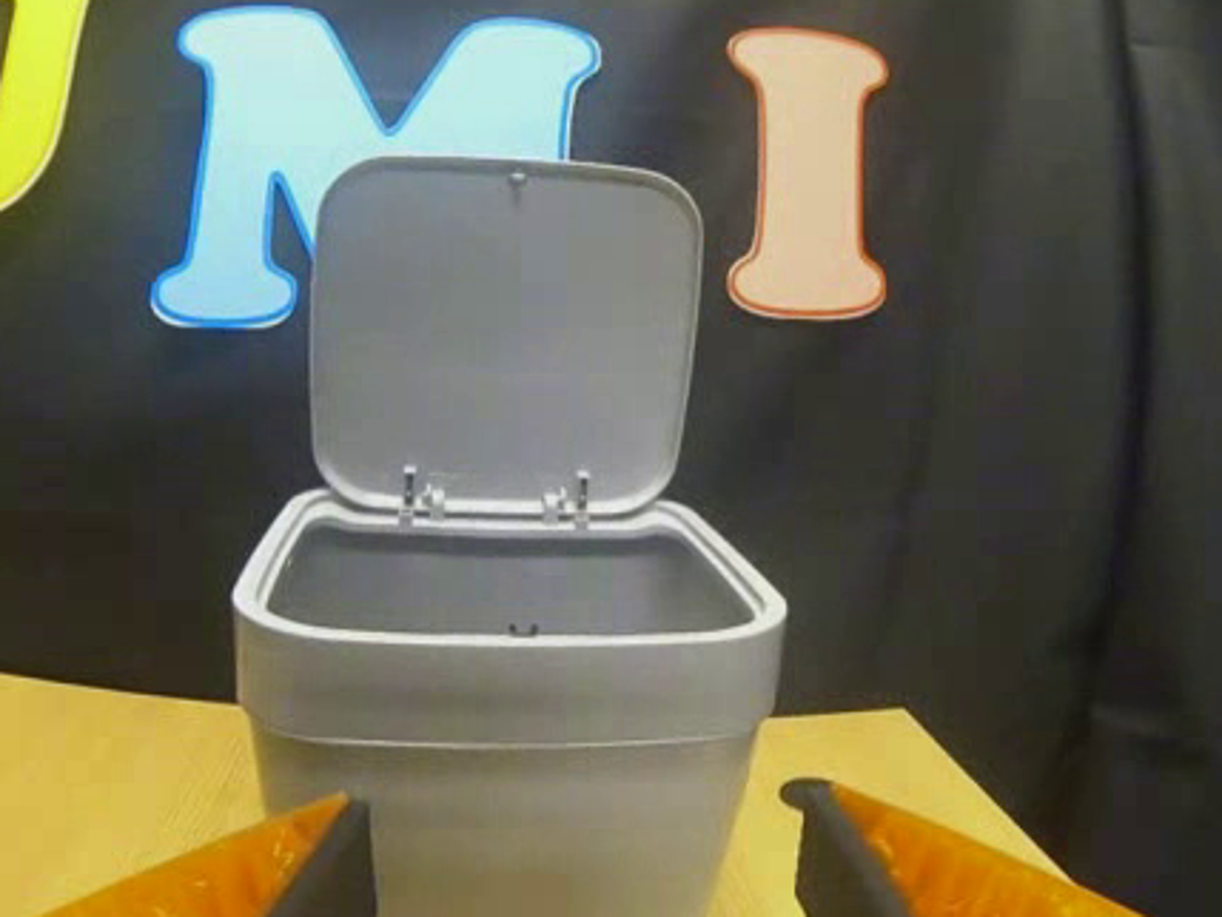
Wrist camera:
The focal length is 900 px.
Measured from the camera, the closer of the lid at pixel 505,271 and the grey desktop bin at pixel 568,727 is the grey desktop bin.
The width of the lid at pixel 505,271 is 19 cm.
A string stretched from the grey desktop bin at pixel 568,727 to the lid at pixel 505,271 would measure 25 cm.
